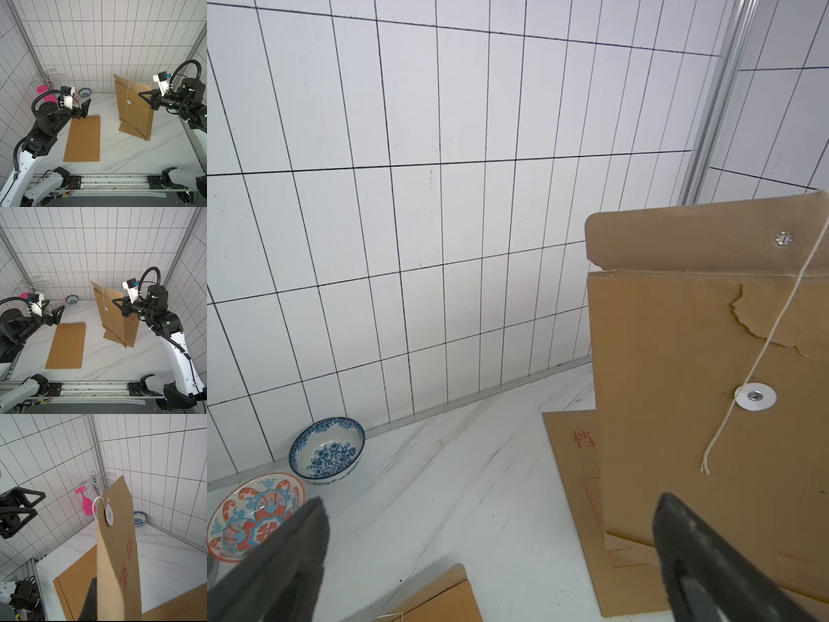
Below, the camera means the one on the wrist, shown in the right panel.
Estimate the straight-line distance from the gripper tips to the round button at pixel x=755, y=398.
[A] 0.42 m
[B] 0.25 m
Answer: B
